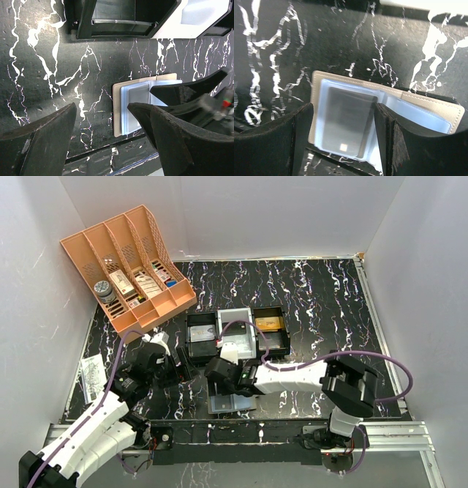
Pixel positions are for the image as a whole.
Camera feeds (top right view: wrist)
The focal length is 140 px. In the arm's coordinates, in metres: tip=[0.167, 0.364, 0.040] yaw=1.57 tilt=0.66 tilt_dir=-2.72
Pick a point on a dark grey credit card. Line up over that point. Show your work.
Dark grey credit card: pixel (347, 119)
Spot straight below the gripper: (347, 100)
Error right in the picture ≈ 0.000 m
Error up in the picture ≈ -0.022 m
Picture right, in the arm's axes = (cos(yaw), sin(yaw)) = (cos(1.57), sin(1.57)) = (0.001, 1.000)
Picture up, in the arm's axes = (-sin(yaw), cos(yaw)) = (-1.000, 0.001)
Move = error right × picture right + error up × picture up = 0.000 × (0.001, 1.000) + (-0.022) × (-1.000, 0.001) = (0.022, 0.000) m
Goal = tip + move = (0.167, 0.364) + (0.022, 0.000) = (0.189, 0.364) m
Length of the move = √(0.022² + 0.000²) = 0.022 m
Lined up before the move (within 0.02 m)? 0.022 ≥ 0.02, so no
